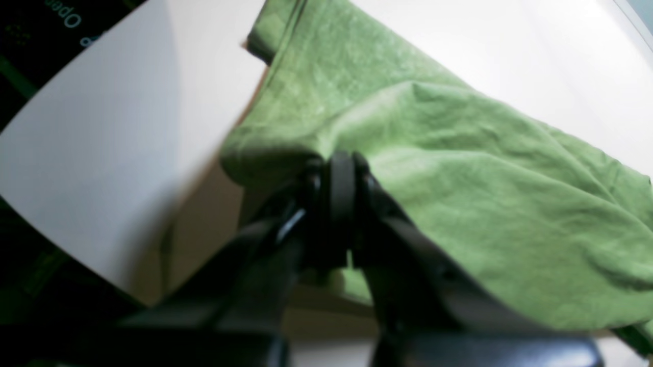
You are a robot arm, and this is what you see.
What's the depth of the table at pixel (127, 127) in this frame? A rough figure will do.
0.21 metres

How long would a straight line from the table at pixel (127, 127) to the spot at (616, 109) be? A rough figure will do.
0.55 metres

Along the viewing direction, how far away is the spot at (177, 193)? A rough figure will do.
0.21 metres

whats closer to the camera the spot at (86, 54) or the spot at (48, 233)
the spot at (48, 233)

